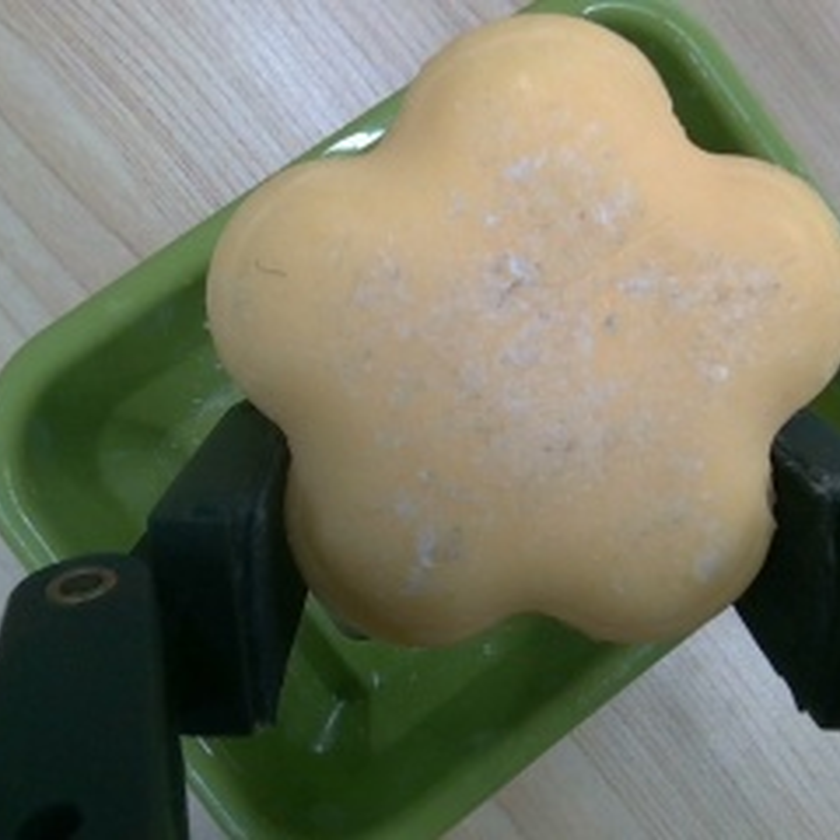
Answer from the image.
### which direction does the green soap dish at (96, 421) need to be dragged to reach the flower-shaped orange soap, right or left?
right

### Looking at the green soap dish at (96, 421), would the flower-shaped orange soap have to come closer to the camera or go farther from it to end up there?
farther

### Would the flower-shaped orange soap be narrow enough for fingers opened to 10 centimetres? (yes/no)
Yes

